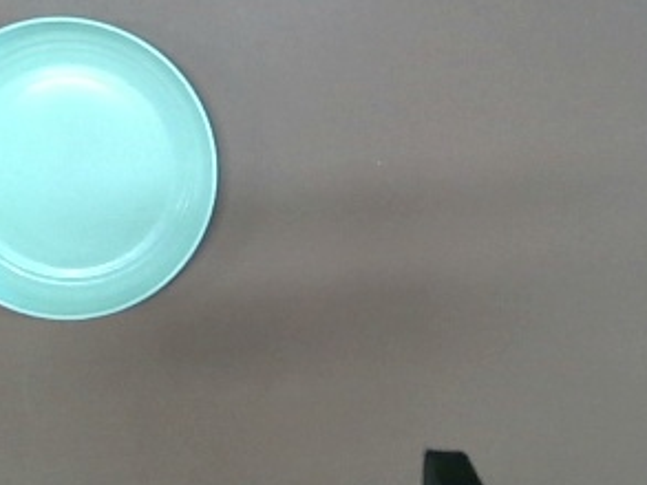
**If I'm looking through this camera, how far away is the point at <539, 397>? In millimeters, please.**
It's about 633 mm away.

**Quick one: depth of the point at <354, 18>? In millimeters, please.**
That's 559 mm.

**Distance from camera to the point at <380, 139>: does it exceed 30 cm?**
Yes

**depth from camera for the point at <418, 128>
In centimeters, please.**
Estimated at 58.1 cm.

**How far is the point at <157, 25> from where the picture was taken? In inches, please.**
I'd say 21.5 in.

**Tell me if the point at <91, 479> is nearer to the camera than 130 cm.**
Yes

